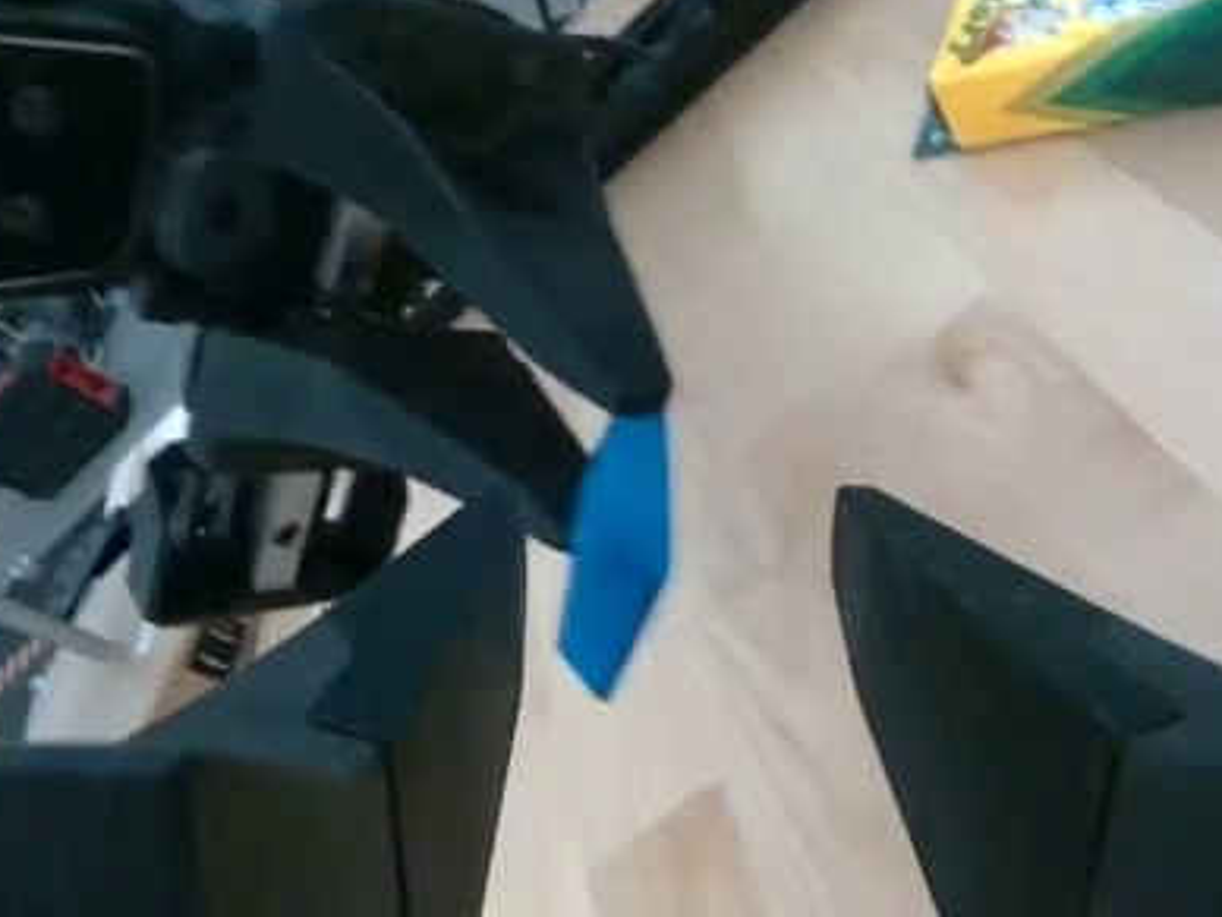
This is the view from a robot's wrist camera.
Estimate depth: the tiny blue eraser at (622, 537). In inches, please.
About 4.8 in.

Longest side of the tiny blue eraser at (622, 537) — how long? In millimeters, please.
It comes to about 36 mm.

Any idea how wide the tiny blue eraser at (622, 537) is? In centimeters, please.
1.2 cm, roughly.

